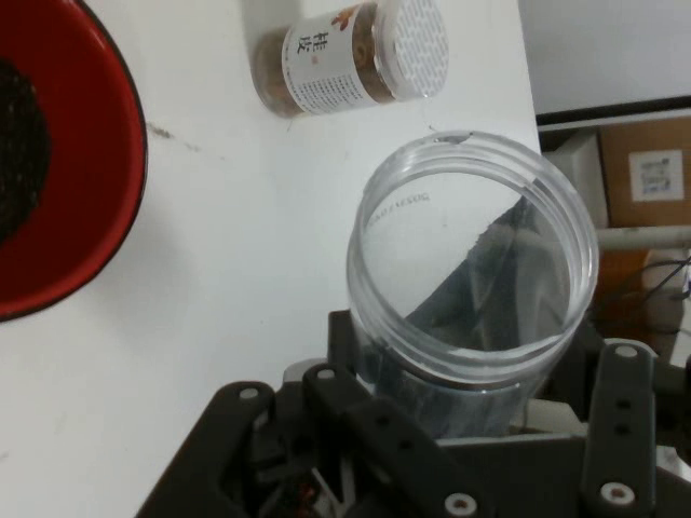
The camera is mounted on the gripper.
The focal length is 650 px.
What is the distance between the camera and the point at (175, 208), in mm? 401mm.
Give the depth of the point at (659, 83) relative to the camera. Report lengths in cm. 105.0cm.
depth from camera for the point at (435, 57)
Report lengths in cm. 41.5cm.
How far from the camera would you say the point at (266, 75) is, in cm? 44.3cm.
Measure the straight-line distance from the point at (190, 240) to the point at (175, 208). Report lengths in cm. 2.2cm.
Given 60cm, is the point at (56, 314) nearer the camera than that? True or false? True.
